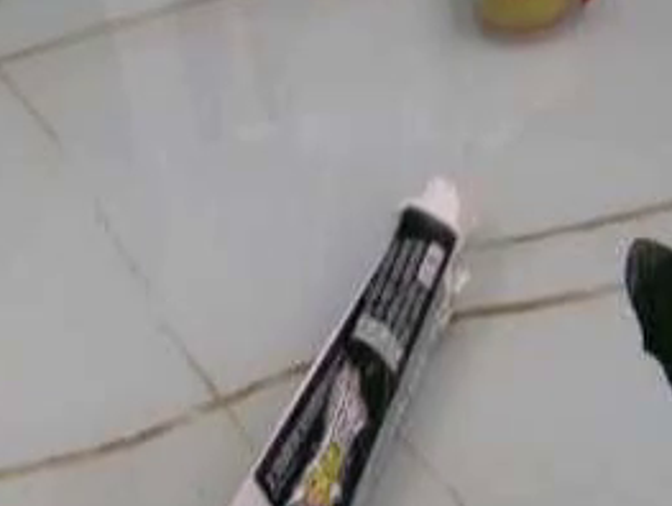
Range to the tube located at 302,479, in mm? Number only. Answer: 260
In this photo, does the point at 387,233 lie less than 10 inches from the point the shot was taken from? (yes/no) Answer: no
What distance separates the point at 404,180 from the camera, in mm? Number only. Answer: 389
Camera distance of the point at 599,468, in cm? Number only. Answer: 28.6
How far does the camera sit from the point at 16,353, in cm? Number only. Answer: 35.0
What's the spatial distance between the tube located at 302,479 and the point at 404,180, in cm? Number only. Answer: 15.5
